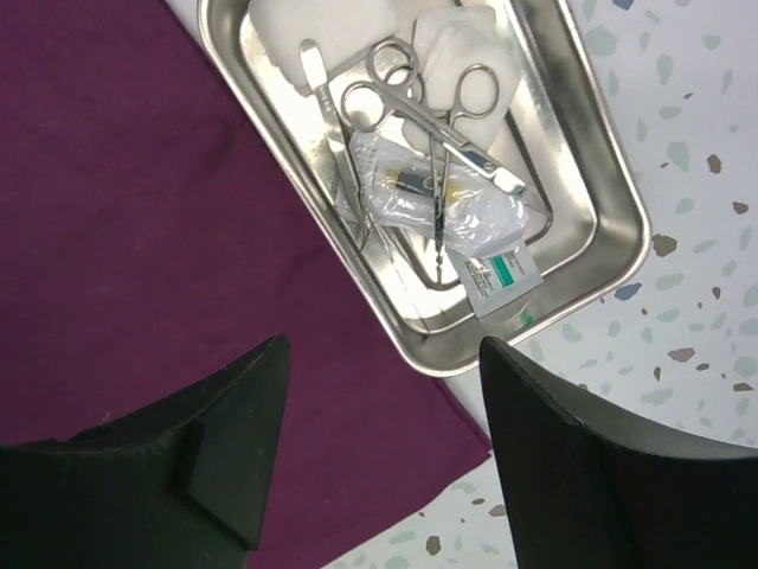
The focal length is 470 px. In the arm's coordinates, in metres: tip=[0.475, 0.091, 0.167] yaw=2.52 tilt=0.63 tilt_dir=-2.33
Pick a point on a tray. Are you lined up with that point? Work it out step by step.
Tray: pixel (616, 202)
Where the gripper would land if lowered straight down: (366, 276)
Offset right in the picture ≈ 0.148 m
Offset up in the picture ≈ 0.039 m
Picture right, in the arm's axes = (cos(yaw), sin(yaw)) = (cos(2.52), sin(2.52)) = (-0.813, 0.582)
Picture up, in the arm's axes = (-sin(yaw), cos(yaw)) = (-0.582, -0.813)
Move = offset right · picture right + offset up · picture up = 0.148 · (-0.813, 0.582) + 0.039 · (-0.582, -0.813) = (-0.143, 0.054) m
New position = tip + move = (0.475, 0.091) + (-0.143, 0.054) = (0.332, 0.145) m
Length of the move = √((-0.143)² + 0.054²) = 0.153 m
Lined up (within 0.02 m)? 0.153 ≥ 0.02, so no
